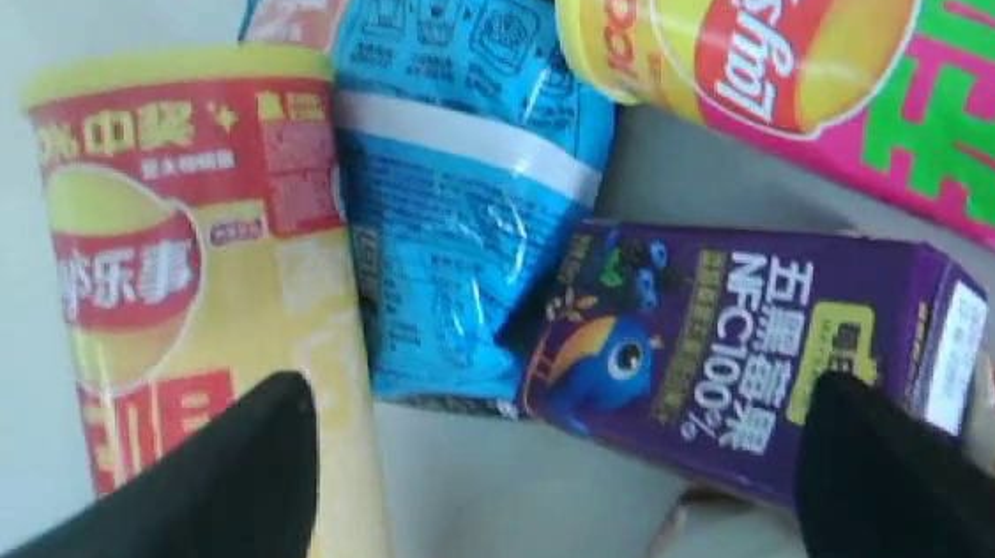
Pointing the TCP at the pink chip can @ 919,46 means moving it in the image up.
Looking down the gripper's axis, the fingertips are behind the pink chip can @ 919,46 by 1.4 inches.
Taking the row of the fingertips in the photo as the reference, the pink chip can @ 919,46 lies above it.
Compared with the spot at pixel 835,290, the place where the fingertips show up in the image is lower.
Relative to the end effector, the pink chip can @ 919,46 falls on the right.
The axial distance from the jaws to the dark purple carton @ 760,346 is 1.4 inches.
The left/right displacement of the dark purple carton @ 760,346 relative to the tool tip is 1.4 inches right.
